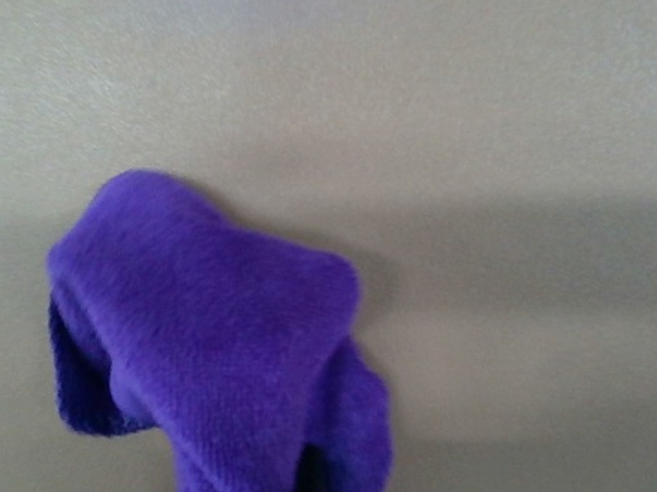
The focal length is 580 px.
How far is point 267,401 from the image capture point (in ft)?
0.392

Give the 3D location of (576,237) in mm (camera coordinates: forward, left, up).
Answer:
(154, -64, 2)

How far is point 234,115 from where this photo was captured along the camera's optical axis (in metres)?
0.152

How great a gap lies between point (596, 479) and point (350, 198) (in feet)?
0.345

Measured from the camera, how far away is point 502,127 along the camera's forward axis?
15.1 centimetres

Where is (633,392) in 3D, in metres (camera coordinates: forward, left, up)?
(0.159, -0.083, -0.040)

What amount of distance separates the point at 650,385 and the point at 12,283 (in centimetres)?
18.0

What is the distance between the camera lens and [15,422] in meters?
0.168

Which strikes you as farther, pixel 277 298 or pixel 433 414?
pixel 433 414

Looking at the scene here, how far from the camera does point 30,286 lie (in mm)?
162

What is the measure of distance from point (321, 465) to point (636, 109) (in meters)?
0.119

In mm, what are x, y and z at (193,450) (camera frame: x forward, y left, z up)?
(113, 27, -41)

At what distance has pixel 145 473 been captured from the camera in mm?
169

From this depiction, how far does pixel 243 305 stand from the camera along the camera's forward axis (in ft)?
0.428

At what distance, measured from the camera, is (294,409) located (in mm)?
124

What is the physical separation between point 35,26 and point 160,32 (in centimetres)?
3.4

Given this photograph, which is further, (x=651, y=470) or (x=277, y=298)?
(x=651, y=470)

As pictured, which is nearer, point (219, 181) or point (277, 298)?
point (277, 298)

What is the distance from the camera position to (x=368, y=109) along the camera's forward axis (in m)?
0.151

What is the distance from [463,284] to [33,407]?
0.429ft
